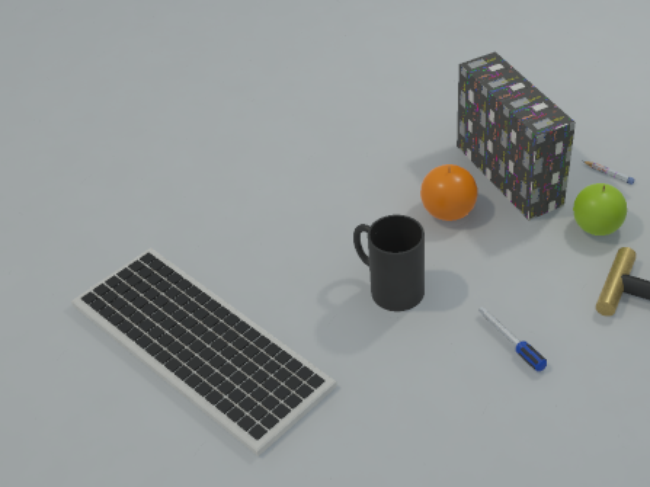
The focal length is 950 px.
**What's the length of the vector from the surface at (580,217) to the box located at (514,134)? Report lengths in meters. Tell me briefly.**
Looks like 0.15 meters.

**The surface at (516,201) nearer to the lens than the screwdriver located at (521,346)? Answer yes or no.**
no

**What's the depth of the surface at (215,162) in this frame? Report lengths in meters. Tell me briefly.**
The surface at (215,162) sits about 1.50 meters away.

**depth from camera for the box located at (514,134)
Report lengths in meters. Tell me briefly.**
The camera is 1.30 meters from the box located at (514,134).

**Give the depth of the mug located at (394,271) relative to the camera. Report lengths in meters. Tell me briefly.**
1.20 meters.

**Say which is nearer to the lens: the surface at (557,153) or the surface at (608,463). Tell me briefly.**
The surface at (608,463) sits closer.

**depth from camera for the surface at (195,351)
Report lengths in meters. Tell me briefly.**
I'd say 1.21 meters.

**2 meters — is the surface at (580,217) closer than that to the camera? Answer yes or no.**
yes

